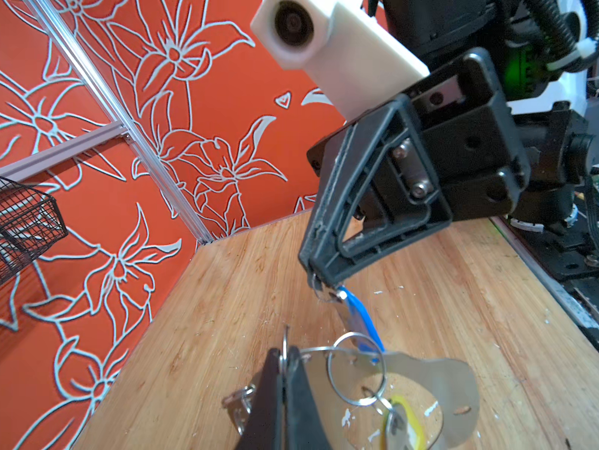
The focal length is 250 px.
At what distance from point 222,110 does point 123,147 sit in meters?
0.305

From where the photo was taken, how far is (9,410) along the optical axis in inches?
14.78

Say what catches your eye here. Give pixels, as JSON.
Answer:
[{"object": "yellow-tagged key", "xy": [415, 432]}, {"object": "keyring", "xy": [385, 369]}, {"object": "blue-tagged key", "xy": [365, 321]}]

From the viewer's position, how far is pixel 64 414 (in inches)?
17.12

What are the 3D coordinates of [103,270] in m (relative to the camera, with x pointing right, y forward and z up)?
(-0.451, 0.549, -0.097)

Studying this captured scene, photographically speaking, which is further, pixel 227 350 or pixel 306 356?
pixel 227 350

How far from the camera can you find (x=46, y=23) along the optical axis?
1.771ft

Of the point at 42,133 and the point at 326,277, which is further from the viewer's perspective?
the point at 42,133

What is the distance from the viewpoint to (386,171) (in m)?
0.126

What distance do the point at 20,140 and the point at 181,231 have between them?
0.416 m

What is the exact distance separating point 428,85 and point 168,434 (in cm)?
48.4

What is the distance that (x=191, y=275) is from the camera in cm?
68.7

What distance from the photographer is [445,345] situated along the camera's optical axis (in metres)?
0.305

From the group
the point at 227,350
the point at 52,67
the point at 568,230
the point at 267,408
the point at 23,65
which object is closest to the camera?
the point at 267,408

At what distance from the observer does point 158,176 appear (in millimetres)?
742

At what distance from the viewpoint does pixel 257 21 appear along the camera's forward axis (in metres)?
0.120

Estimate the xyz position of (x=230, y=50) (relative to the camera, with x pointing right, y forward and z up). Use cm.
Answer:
(-16.4, 56.4, 38.0)

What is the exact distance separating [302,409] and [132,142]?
829 millimetres
